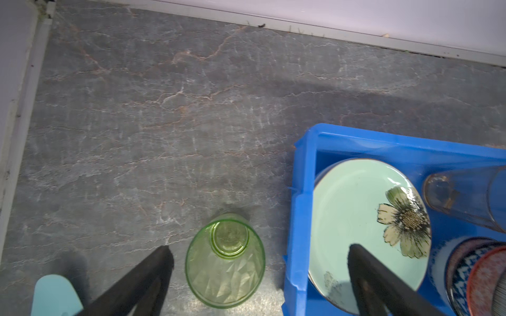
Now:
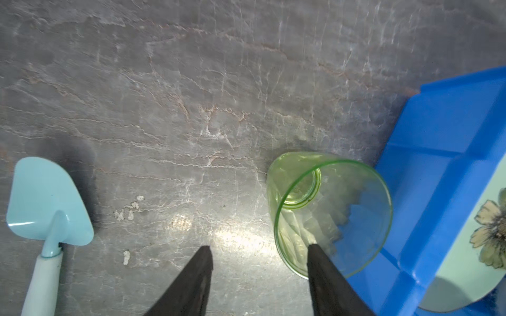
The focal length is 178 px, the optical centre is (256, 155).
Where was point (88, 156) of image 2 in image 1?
[83, 263]
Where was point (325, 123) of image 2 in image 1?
[241, 187]
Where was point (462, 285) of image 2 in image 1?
hidden
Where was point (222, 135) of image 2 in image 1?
[172, 219]
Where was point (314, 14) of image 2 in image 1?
[212, 127]
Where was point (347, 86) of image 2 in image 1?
[248, 158]
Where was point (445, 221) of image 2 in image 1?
[295, 239]
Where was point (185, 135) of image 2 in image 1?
[146, 227]
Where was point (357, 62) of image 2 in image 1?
[250, 142]
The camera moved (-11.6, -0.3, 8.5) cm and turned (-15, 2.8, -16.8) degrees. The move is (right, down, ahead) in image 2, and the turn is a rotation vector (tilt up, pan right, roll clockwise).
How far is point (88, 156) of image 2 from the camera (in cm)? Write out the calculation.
Match in image 1: (83, 263)
Lens distortion: small, but non-square pixels can throw off triangulation
Depth by eye ≈ 17.6 cm
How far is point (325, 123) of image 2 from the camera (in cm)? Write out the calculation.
Match in image 1: (241, 187)
Lens distortion: small
Corrected for the turn = (241, 187) rotated by (15, -2.8, 16.8) degrees = (231, 134)
Shift in x = 231 − 325 = -94 px
Pixels from centre = 231 − 256 = -25 px
Depth = (focal length × move right − pixels from centre × move ahead) / shift = (178 × (-11.6) − (-25) × 8.5) / (-94) = (-2064.8 − (-212.5)) / (-94) = -1852.3 / (-94) = 19.7 cm
